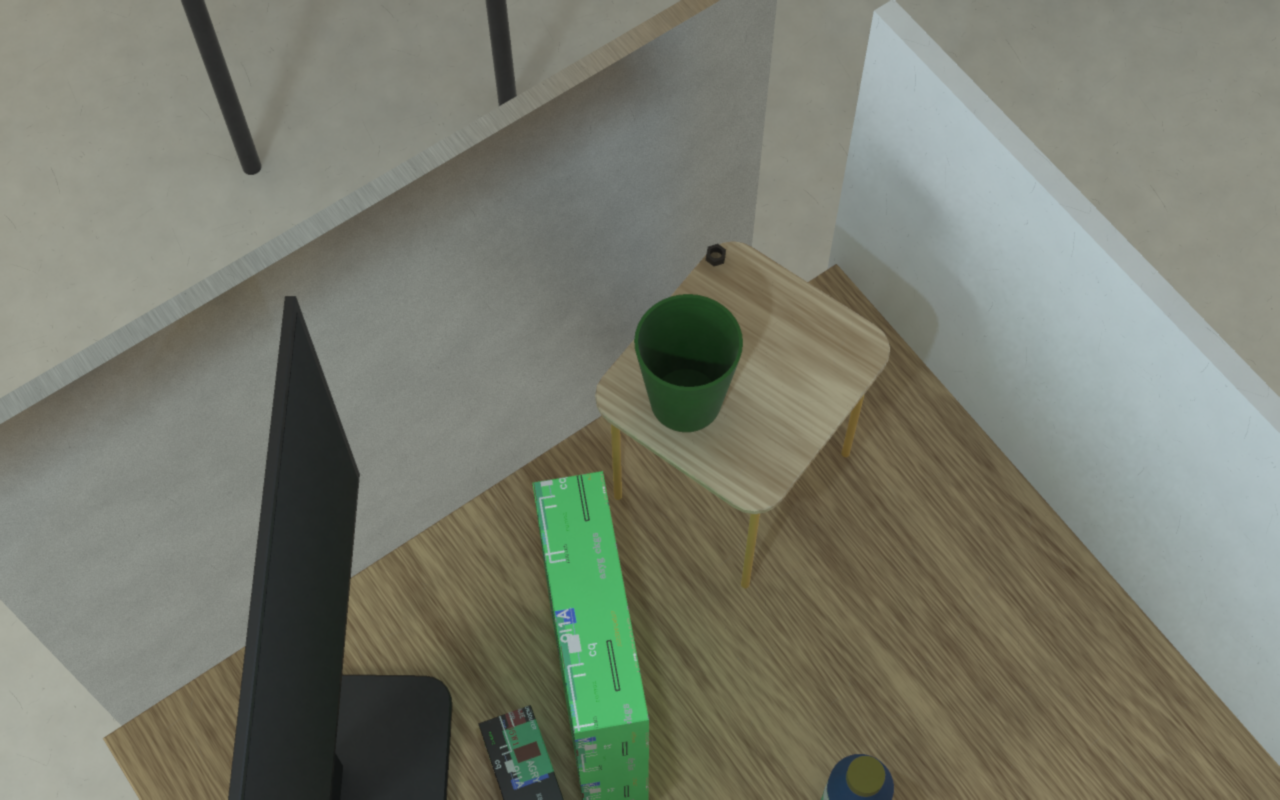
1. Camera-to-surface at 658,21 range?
1.56m
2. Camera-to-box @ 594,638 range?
1.33m
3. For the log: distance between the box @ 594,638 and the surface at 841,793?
0.28m
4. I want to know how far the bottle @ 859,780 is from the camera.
1.44m
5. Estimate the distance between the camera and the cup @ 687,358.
1.49m
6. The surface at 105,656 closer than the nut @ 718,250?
no
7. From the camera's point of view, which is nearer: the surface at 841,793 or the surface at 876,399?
the surface at 841,793
